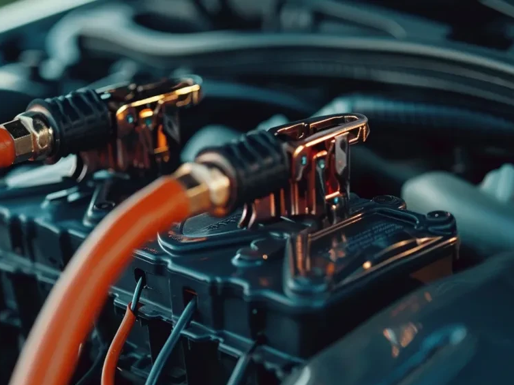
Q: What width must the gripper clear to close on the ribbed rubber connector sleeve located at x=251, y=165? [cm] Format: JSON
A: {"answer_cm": 5.1}
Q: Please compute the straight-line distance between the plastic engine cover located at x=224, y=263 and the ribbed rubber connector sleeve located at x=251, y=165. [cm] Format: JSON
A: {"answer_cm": 10.0}
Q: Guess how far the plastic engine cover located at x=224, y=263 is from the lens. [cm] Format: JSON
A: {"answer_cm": 91.8}
